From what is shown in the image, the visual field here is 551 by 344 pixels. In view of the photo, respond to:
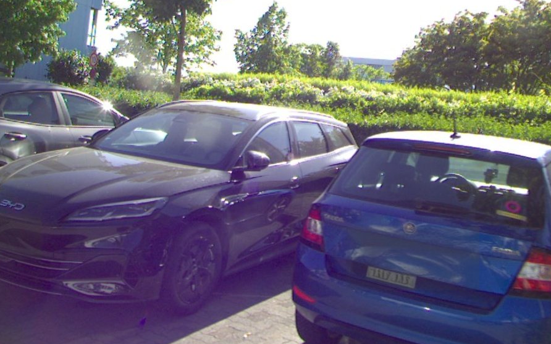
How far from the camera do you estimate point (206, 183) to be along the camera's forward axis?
14.8 feet

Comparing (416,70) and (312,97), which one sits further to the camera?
(416,70)

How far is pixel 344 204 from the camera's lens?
142 inches

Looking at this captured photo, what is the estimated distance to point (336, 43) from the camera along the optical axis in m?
43.2

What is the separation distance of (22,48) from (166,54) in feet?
41.9

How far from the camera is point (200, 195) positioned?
4401 millimetres

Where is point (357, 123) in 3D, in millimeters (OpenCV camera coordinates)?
(1841, -1072, 13733)

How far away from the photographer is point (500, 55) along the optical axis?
24338 mm

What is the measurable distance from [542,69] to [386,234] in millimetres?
23226

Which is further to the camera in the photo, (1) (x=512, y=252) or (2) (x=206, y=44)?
(2) (x=206, y=44)

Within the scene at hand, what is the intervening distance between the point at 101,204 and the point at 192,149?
2.57m

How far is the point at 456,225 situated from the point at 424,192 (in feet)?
1.08

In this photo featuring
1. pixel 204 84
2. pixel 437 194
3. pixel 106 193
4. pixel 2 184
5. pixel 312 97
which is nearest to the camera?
pixel 437 194

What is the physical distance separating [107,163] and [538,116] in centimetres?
1325

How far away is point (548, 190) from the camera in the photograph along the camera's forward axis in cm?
333

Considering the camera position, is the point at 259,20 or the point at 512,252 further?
the point at 259,20

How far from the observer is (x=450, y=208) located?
3280 mm

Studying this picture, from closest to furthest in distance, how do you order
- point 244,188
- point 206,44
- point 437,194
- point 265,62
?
point 437,194
point 244,188
point 206,44
point 265,62

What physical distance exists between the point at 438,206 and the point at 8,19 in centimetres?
3353

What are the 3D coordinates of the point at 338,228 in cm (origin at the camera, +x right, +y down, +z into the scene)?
(36, 31, 353)

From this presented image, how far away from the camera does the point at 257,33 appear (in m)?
34.9

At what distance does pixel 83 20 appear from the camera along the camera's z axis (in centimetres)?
4380

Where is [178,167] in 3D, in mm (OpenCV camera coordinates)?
(-750, -39, 4732)
